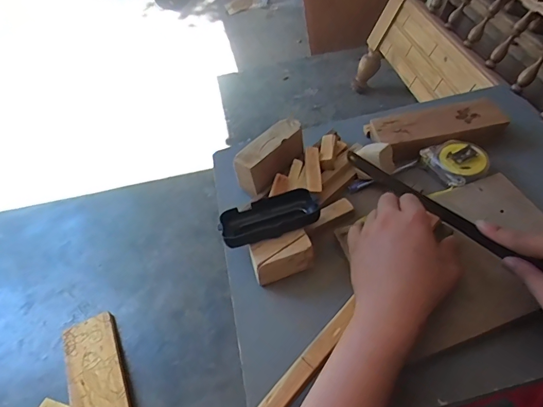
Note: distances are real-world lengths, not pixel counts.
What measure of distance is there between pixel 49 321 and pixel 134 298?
210 mm

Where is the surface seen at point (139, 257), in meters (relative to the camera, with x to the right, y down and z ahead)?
(-0.375, 0.155, 1.180)

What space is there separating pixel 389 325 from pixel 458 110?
1.167 ft

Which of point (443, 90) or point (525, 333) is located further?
point (443, 90)

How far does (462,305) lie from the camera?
0.38m

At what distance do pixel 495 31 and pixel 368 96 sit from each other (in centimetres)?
48.4

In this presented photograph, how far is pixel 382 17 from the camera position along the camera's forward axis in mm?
1371

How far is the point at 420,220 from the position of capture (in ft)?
1.21

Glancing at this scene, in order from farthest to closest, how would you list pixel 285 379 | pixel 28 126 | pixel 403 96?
pixel 28 126, pixel 403 96, pixel 285 379

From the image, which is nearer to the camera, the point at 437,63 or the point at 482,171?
the point at 482,171

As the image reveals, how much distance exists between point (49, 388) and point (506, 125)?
103.8 centimetres

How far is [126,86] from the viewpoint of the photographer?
2.09 m

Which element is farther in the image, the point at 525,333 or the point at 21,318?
the point at 21,318

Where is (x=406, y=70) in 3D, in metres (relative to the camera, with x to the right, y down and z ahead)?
(0.416, -0.405, 1.215)

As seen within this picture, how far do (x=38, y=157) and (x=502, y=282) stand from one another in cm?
214.3

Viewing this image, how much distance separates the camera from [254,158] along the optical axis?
1.617ft

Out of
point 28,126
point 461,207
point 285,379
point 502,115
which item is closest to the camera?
point 285,379

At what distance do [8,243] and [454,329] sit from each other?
51.62 inches

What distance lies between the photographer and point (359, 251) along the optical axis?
38.1 centimetres

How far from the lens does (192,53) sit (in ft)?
7.33

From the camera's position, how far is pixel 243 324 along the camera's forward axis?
41.7 centimetres

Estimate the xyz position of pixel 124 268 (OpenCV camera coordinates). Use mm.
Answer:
(-410, 183, 1159)

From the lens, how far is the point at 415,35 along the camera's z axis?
47.56 inches
